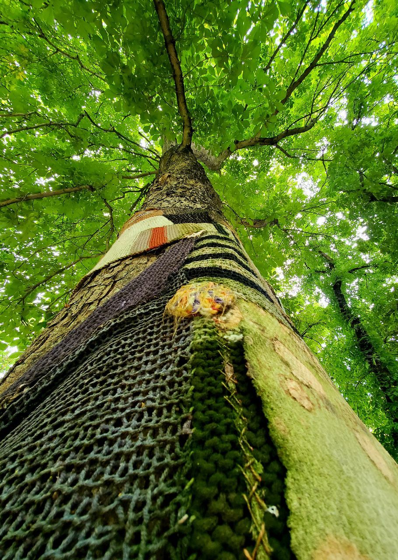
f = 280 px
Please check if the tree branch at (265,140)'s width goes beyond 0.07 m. yes
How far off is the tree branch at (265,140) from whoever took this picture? roughly 4.76 m
